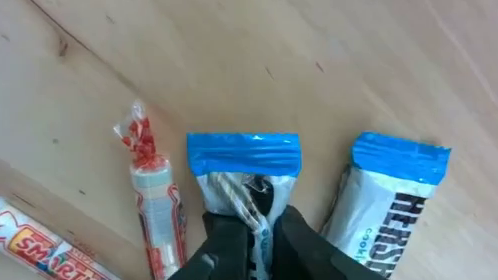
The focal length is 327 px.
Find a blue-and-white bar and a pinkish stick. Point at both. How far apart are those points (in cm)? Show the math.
Blue-and-white bar: at (244, 172), depth ≈ 9.5 cm
Pinkish stick: at (155, 206), depth ≈ 9.7 cm
Offset across the image ≈ 2.8 cm
Depth offset = 9.7 - 9.5 = 0.2 cm
Distance = √(offset across the image² + depth offset²) = √(2.8² + 0.2²) = 2.8 cm
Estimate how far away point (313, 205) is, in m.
0.111
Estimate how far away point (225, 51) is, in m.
0.091
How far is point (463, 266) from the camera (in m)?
0.124
